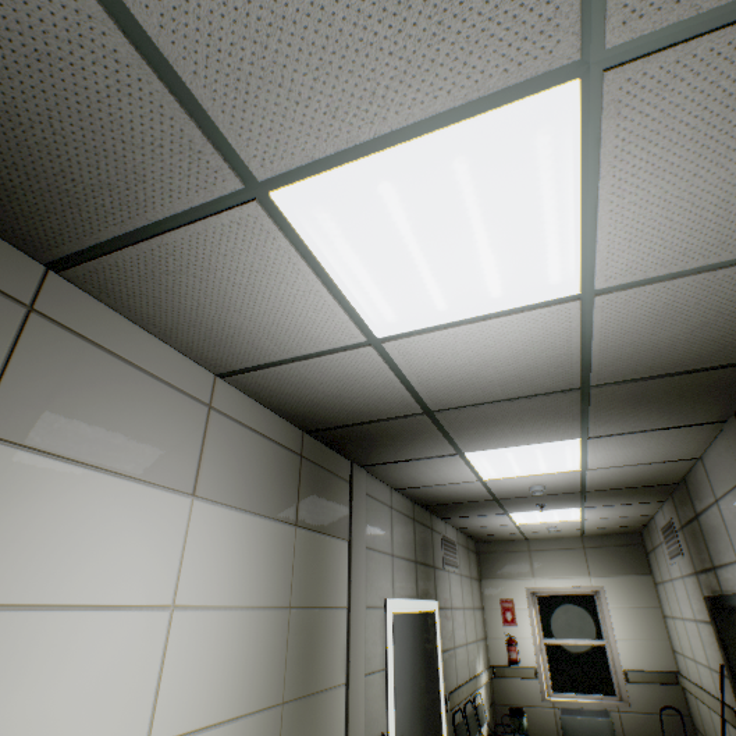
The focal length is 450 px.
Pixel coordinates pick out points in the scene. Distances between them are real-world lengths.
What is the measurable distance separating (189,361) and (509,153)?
1.89 metres

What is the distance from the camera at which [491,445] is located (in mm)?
3695

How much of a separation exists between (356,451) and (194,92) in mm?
3024

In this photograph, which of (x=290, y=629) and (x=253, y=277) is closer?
(x=253, y=277)

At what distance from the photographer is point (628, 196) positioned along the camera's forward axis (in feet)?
4.80

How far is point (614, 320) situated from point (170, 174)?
6.39 ft

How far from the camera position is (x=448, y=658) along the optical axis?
228 inches

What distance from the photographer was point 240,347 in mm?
2312

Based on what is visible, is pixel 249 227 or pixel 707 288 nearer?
pixel 249 227

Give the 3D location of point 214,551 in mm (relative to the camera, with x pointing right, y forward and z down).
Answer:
(-803, 2350, 965)

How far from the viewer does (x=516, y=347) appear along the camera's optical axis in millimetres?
2306

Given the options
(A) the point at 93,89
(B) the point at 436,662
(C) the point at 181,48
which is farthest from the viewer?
(B) the point at 436,662

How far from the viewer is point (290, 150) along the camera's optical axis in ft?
4.37

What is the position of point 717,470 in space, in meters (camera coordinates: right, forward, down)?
(2.93, 3.67, 0.86)

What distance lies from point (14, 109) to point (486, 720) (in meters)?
8.57

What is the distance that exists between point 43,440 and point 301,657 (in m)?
2.14

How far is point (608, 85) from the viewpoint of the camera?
116 centimetres

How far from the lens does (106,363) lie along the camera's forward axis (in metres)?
1.97

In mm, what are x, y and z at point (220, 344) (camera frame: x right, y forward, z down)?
(-751, 2289, -121)

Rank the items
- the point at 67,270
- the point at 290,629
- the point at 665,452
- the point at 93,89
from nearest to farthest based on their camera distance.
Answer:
the point at 93,89 < the point at 67,270 < the point at 290,629 < the point at 665,452

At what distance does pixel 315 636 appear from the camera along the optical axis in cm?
305

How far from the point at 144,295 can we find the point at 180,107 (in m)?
0.94
